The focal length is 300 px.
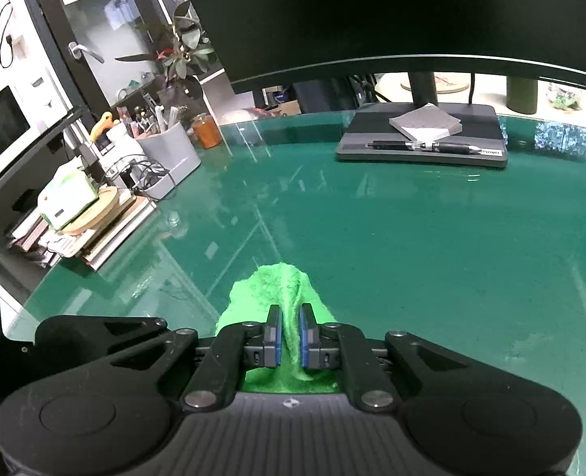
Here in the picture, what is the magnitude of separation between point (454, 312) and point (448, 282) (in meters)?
0.027

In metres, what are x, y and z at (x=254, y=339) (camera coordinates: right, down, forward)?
(-0.013, 0.035, 0.098)

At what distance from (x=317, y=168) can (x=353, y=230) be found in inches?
5.22

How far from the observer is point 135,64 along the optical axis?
99.4 cm

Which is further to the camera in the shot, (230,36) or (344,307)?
(230,36)

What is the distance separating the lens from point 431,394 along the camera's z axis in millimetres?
55

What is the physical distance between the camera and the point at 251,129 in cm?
56.6

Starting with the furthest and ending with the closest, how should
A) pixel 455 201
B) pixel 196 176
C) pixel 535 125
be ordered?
pixel 196 176 → pixel 535 125 → pixel 455 201

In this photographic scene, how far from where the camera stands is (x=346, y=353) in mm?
79

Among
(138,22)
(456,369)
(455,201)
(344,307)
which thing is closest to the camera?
(456,369)

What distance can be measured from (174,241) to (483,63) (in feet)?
1.414

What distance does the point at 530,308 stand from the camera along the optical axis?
17.0 centimetres

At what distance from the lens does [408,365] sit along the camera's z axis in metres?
0.070

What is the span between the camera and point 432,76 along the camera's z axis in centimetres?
34.7

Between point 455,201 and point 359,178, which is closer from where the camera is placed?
point 455,201

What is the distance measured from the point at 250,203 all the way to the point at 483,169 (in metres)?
0.289

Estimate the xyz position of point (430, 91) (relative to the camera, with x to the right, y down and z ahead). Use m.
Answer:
(0.200, -0.214, 0.365)

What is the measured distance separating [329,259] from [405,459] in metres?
0.233

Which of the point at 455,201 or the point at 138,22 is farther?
the point at 138,22

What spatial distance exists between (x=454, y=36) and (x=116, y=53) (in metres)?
1.249

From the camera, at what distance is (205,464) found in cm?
3.7

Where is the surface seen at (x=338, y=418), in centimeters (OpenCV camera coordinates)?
(0.9, 3.5, 5.0)

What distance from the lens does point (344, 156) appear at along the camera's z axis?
0.375 meters
